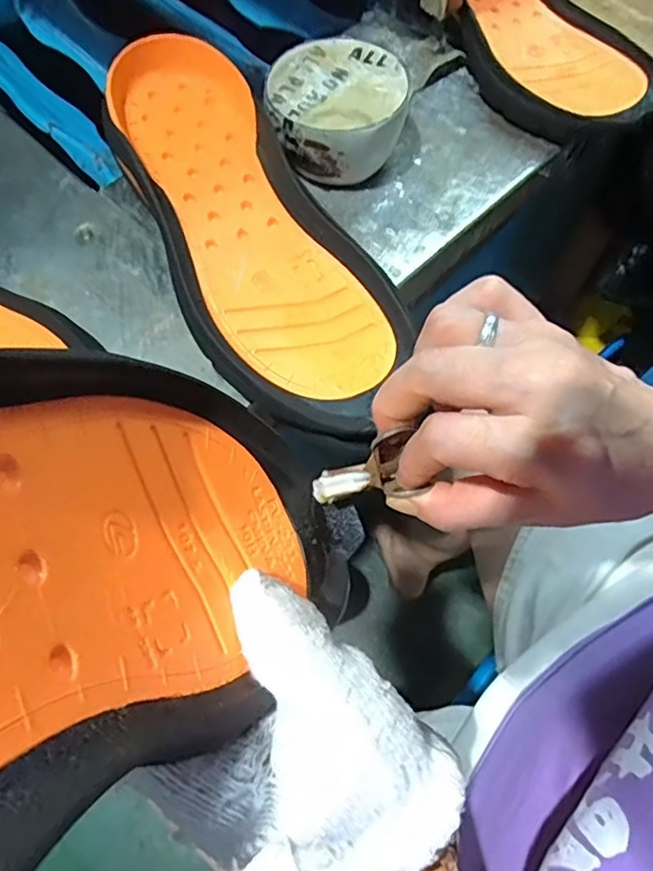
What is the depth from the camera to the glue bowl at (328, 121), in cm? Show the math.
Edges: (336, 37), (336, 186)
True size across the view: about 11.6 cm
Apparent size = 186 - 37 = 149 px
Focal length: about 580 px
Distance from the camera = focal length * true size / apparent size = 580 * 11.6 / 149 = 45.2 cm
